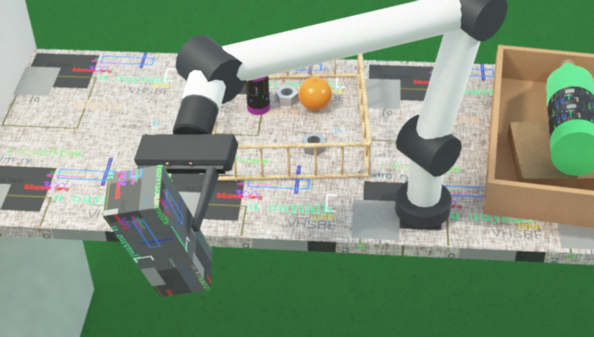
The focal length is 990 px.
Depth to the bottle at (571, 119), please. 1.68 meters
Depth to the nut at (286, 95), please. 1.92 meters
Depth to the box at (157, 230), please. 1.22 meters
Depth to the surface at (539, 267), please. 2.66 meters
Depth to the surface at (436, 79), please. 1.53 meters
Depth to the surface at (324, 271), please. 2.67 meters
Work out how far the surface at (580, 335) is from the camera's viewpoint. 2.49 meters
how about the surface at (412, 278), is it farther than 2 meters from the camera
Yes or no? yes
